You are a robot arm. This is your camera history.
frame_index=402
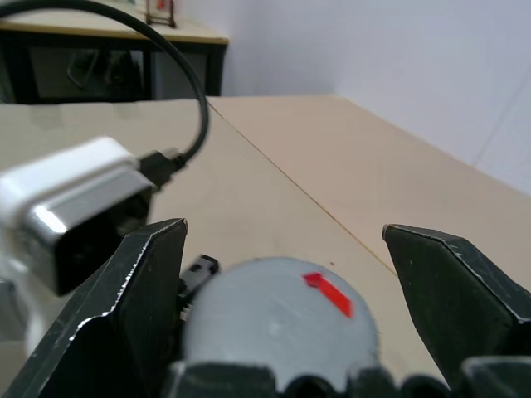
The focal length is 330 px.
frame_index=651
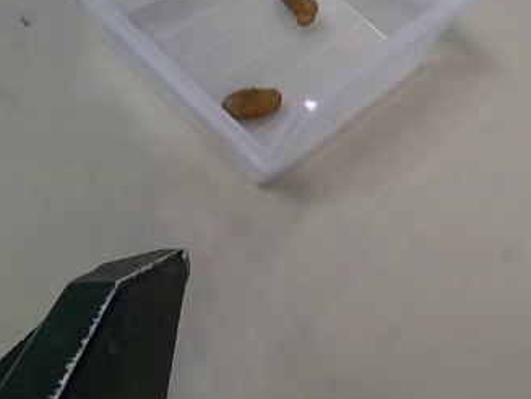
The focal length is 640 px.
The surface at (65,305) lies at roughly 2.9 inches from the camera.
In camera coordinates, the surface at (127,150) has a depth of 8.8 inches.
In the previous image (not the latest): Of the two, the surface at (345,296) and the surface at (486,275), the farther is the surface at (345,296).
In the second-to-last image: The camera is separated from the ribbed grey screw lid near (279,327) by 3.3 inches.
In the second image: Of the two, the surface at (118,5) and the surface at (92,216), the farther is the surface at (118,5).
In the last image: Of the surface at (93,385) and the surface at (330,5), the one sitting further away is the surface at (330,5).
